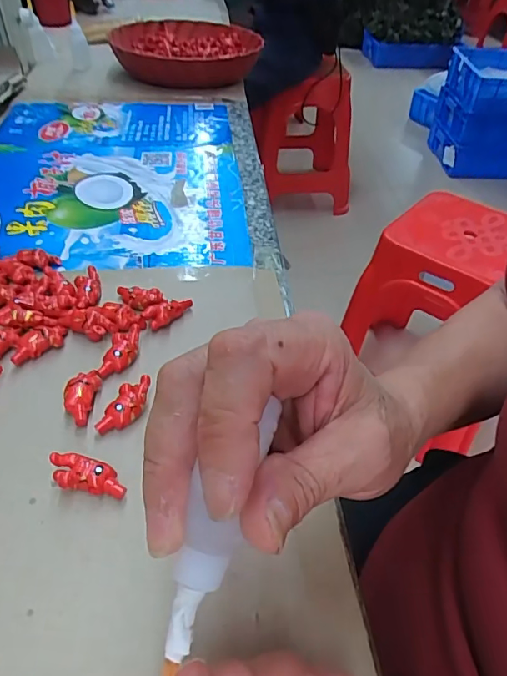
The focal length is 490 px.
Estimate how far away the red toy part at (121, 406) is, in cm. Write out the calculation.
Edge pixels: (144, 374), (104, 435)
Actual size ≈ 4.4 cm
Size in the image = √((144 - 104)² + (435 - 374)²) = 73 px
Distance = focal length · actual size / size in the image = 490 · 4.4 / 73 = 29.5 cm
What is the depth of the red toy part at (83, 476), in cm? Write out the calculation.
Edge pixels: (52, 474), (125, 488)
Actual size ≈ 4.0 cm
Size in the image = √((125 - 52)² + (488 - 474)²) = 74 px
Distance = focal length · actual size / size in the image = 490 · 4.0 / 74 = 26.5 cm
